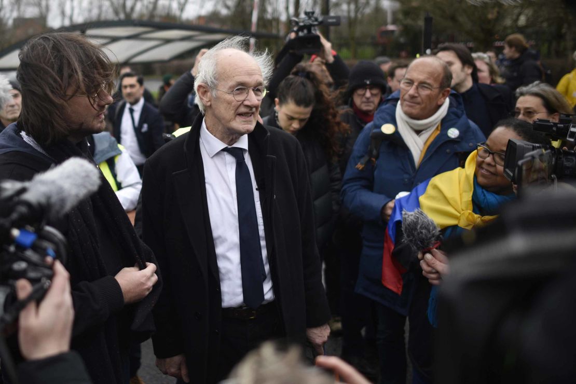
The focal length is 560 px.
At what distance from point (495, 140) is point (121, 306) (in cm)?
197

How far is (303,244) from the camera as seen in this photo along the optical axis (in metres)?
2.84

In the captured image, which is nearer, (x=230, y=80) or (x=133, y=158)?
(x=230, y=80)

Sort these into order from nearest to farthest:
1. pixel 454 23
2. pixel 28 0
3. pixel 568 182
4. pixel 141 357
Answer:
pixel 568 182, pixel 141 357, pixel 454 23, pixel 28 0

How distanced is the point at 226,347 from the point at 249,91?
4.01 feet

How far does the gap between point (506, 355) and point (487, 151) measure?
2.10 m

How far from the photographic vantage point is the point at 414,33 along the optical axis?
2059cm

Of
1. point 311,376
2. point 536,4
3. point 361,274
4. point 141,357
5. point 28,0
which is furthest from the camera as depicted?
point 28,0

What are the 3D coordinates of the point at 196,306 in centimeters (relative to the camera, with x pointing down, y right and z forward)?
(53, -42, 255)

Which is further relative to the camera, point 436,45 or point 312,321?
point 436,45

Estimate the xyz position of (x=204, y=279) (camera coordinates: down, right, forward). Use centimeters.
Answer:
(39, -37, 248)

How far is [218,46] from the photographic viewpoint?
290 cm

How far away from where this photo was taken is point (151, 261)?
244cm

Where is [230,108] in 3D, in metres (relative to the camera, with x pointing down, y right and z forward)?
(-0.39, -0.27, 2.63)

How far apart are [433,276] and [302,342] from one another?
2.39 feet

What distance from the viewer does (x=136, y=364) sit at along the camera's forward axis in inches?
155

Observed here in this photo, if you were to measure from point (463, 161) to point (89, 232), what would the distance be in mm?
2272

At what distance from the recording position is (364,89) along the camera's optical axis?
492 cm

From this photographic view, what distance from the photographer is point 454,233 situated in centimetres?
284

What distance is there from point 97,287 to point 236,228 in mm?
750

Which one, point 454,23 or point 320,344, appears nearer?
point 320,344

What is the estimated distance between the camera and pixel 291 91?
3881 mm

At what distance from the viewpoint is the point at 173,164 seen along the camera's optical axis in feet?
8.54
